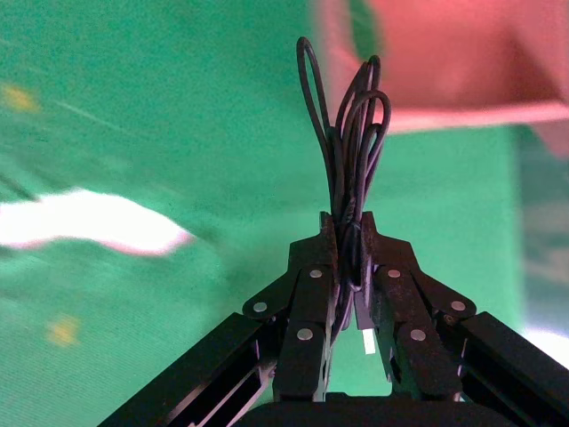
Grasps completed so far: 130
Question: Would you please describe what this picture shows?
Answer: A black robotic gripper holds a looped bundle of thin cable above a green surface, with a blurry pinkish-red object at the top right.

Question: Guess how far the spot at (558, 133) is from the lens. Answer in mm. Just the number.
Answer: 322

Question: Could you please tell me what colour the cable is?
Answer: Black

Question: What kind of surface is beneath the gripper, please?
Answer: A green surface

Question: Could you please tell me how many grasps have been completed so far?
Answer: 130 grasps

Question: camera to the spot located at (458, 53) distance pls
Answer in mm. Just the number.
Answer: 284

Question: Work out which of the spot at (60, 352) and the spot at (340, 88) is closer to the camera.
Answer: spot at (60, 352)

